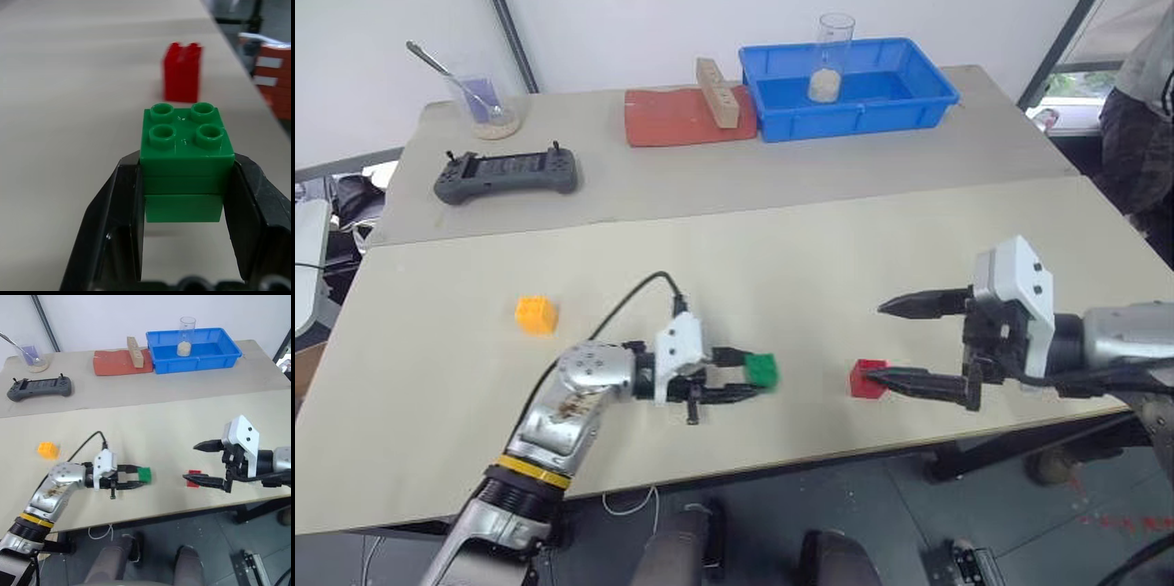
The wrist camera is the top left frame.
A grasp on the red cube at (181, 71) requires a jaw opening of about 29 millimeters.
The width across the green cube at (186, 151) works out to 32 millimeters.
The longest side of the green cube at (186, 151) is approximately 47 millimeters.
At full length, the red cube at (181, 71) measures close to 46 millimeters.
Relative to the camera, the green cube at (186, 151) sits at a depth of 81 millimeters.
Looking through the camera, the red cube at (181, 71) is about 192 millimeters away.
